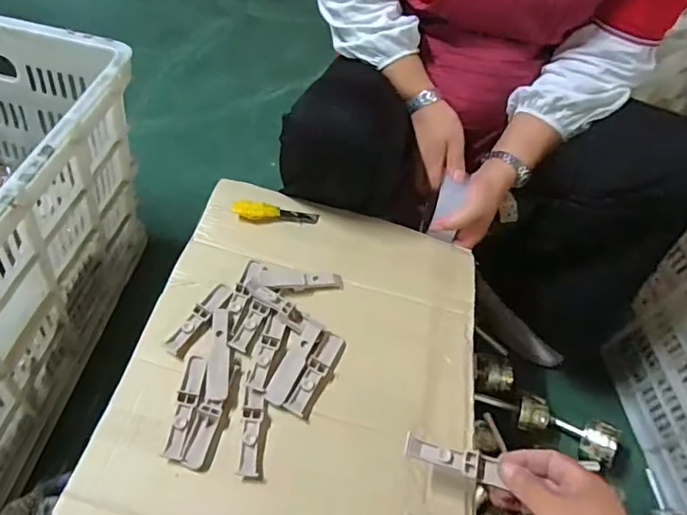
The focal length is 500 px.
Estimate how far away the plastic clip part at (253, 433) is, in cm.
45.9
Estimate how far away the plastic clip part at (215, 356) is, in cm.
50.2
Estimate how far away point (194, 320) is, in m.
0.53
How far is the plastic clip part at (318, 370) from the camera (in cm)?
50.3
